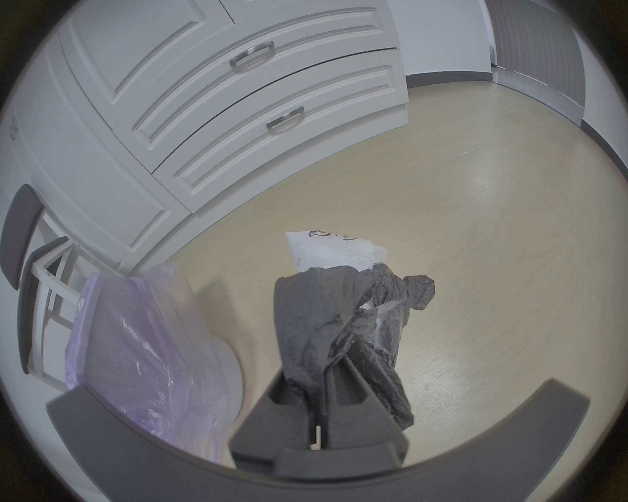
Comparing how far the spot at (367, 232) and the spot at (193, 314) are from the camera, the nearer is the spot at (193, 314).
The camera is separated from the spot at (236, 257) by 0.399 m.
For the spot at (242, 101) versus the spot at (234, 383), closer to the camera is the spot at (234, 383).
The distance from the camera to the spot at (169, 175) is 0.366 m.
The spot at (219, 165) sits 0.407 m from the camera.
